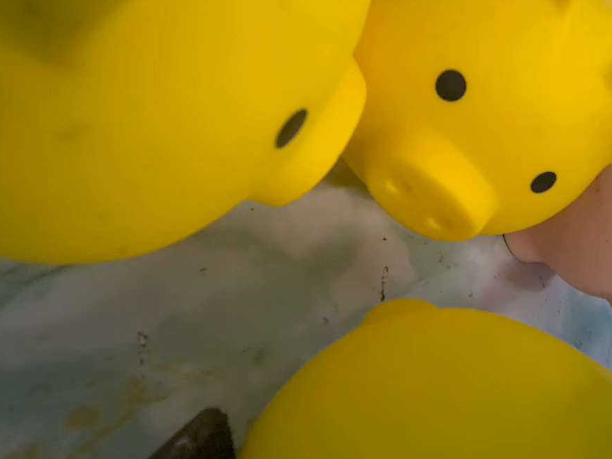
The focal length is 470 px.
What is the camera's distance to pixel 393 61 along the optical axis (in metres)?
0.117

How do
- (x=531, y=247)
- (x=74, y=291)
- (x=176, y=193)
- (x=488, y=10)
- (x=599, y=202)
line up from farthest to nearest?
(x=531, y=247) → (x=599, y=202) → (x=74, y=291) → (x=488, y=10) → (x=176, y=193)

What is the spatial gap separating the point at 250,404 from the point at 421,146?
7.6 cm

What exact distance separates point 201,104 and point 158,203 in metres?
0.017

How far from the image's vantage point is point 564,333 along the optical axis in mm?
202

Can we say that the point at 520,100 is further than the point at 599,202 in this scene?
No

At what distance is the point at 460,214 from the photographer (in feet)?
0.418

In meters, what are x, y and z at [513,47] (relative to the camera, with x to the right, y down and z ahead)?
(0.050, -0.042, 0.103)

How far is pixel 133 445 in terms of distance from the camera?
0.121m

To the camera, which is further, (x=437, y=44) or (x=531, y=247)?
(x=531, y=247)

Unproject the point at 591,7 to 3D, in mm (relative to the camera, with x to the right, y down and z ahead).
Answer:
(69, -51, 97)

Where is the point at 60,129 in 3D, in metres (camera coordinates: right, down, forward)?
(-0.027, -0.012, 0.065)

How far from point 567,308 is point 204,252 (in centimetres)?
16.9

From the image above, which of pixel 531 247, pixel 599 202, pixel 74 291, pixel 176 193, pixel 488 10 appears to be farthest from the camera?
pixel 531 247

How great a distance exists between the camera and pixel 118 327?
12.4cm

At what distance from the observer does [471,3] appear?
0.336 ft

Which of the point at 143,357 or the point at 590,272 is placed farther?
the point at 590,272

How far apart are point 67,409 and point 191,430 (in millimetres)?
30

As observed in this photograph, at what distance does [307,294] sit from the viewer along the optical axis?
14.7 cm

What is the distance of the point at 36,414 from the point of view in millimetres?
115

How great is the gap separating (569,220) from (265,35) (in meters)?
0.154

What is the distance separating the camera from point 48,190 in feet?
0.234
